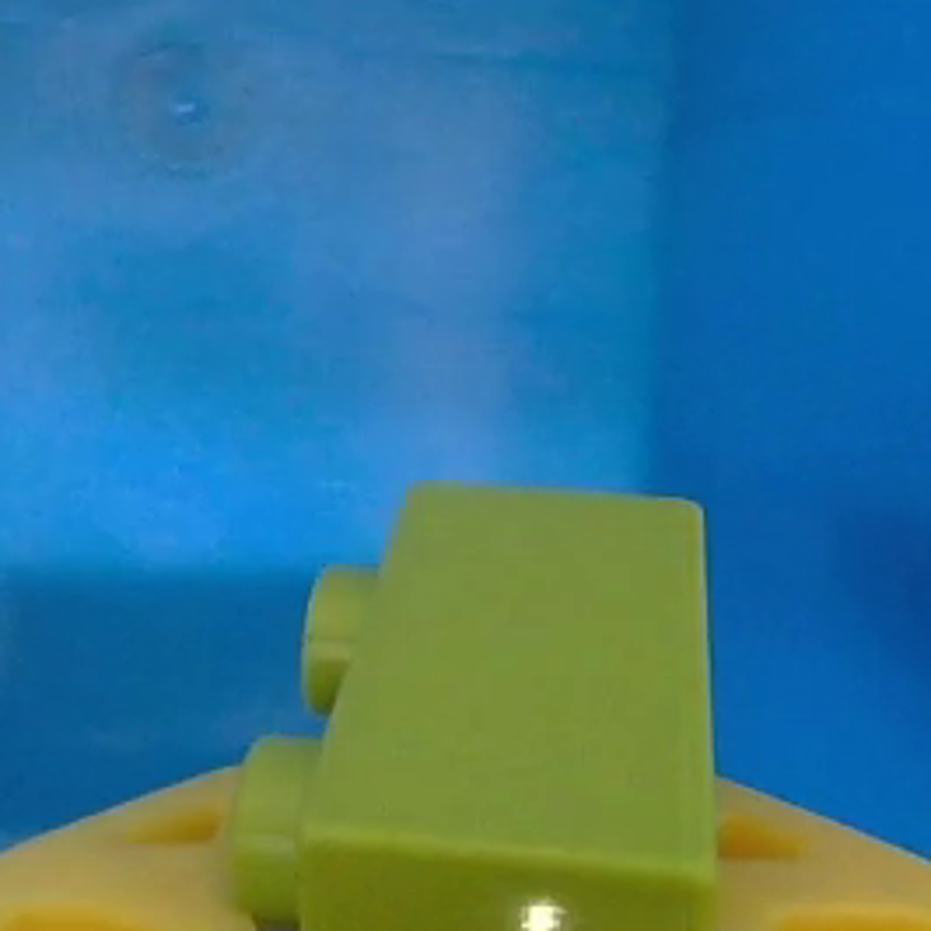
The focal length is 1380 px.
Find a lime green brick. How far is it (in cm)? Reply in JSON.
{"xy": [523, 813], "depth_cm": 6.3}
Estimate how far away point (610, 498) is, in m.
0.088
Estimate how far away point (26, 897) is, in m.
0.071
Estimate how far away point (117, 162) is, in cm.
17.1
